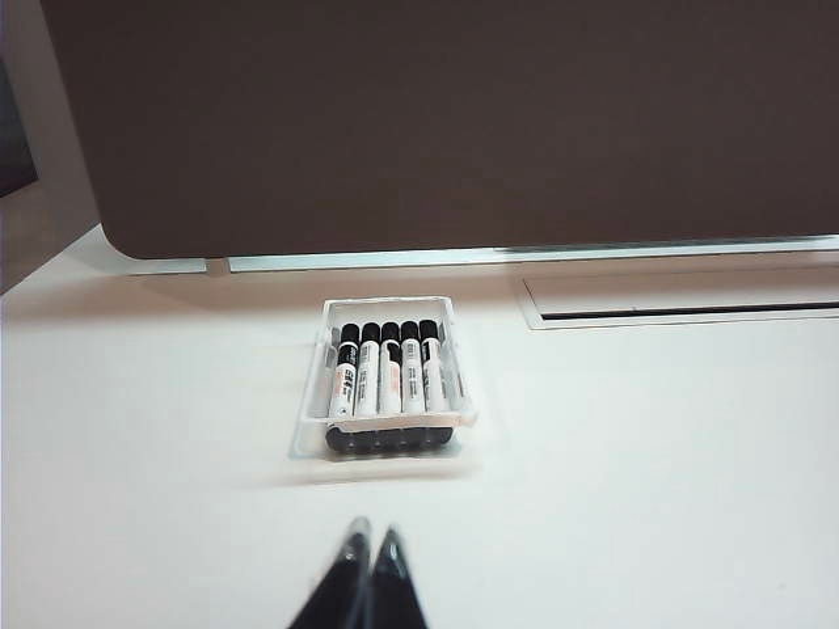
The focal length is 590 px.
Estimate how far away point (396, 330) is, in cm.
47.2
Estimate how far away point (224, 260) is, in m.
0.621
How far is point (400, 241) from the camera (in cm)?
61.5
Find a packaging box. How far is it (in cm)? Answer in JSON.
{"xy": [312, 400], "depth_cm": 37.2}
